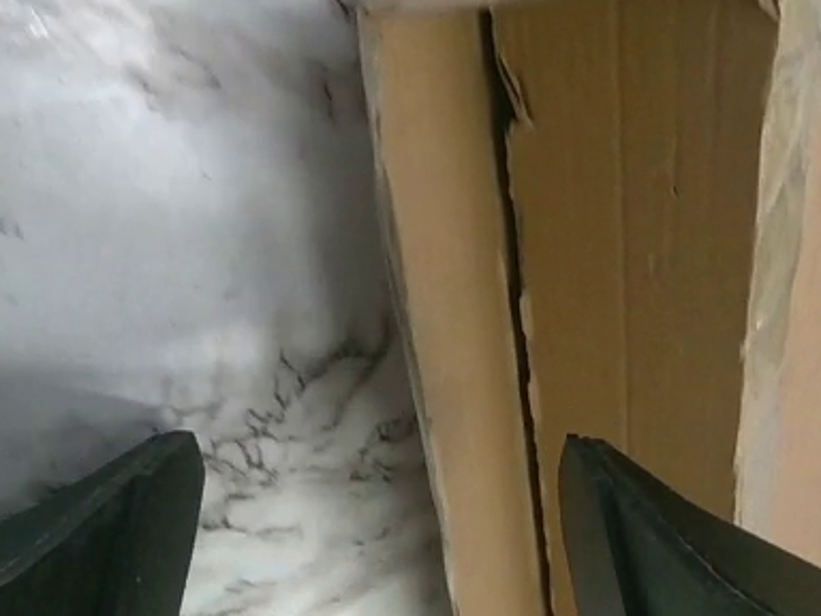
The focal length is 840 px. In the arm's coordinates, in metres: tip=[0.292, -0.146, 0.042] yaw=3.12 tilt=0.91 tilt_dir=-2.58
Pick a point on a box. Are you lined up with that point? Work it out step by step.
Box: at (687, 95)
Going straight down, the gripper lands at: (275, 404)
Gap right in the image: about 0.052 m
Gap up in the image: about 0.059 m
Image right, in the arm's axes = (cos(yaw), sin(yaw)) = (cos(3.12), sin(3.12)) = (-1.000, 0.022)
Image up, in the arm's axes = (-sin(yaw), cos(yaw)) = (-0.022, -1.000)
Move = gap right * image right + gap up * image up = 0.052 * (-1.000, 0.022) + 0.059 * (-0.022, -1.000) = (-0.053, -0.058) m
Goal = tip + move = (0.292, -0.146) + (-0.053, -0.058) = (0.239, -0.204) m
Length of the move = sqrt((-0.053)^2 + (-0.058)^2) = 0.079 m
Lined up (within 0.02 m)? 0.079 >= 0.02, so no
